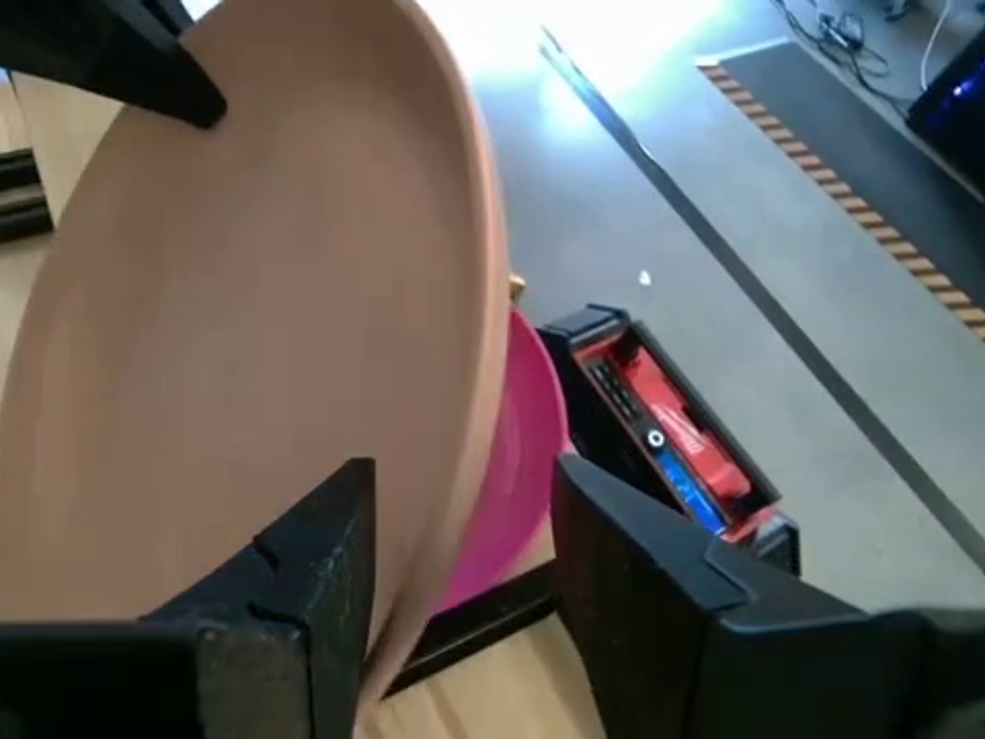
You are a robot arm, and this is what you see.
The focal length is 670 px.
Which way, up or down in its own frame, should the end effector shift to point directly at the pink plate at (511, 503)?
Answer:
Down.
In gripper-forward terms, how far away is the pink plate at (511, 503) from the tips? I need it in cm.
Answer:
15.1 cm.
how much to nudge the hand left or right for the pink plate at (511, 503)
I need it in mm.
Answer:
Right: 34 mm.
